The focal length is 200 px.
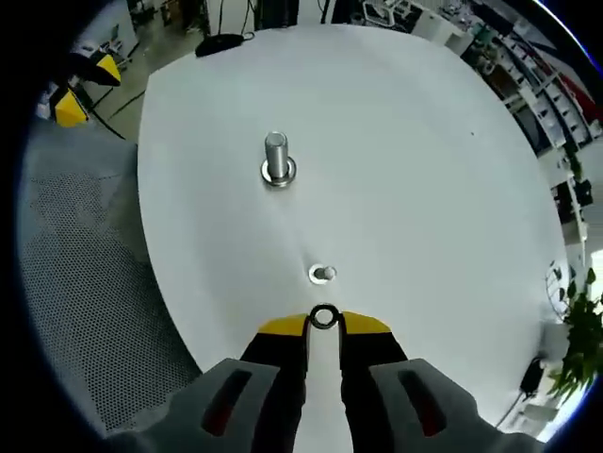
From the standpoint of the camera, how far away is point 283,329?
8.4 cm

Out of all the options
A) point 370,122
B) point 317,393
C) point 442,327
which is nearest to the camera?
point 317,393

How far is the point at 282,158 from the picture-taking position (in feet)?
0.537

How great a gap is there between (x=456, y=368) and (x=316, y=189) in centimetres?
33.0

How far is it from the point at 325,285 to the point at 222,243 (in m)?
0.113

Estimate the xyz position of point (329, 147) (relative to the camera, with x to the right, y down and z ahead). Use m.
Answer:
(0.016, -0.096, 0.231)

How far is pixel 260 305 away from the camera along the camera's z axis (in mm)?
180

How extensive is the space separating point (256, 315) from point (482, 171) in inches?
17.35

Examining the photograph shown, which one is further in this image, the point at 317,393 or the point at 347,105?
the point at 347,105

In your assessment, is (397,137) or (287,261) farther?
(397,137)

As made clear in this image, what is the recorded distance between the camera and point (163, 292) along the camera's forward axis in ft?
0.542

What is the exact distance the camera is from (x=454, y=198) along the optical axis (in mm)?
244

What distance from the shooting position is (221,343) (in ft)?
0.537

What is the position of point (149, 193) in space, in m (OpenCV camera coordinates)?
(-0.214, -0.042, 0.187)

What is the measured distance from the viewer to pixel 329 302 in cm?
18.9

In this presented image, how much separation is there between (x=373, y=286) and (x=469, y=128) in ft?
1.345

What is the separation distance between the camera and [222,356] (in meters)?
0.160
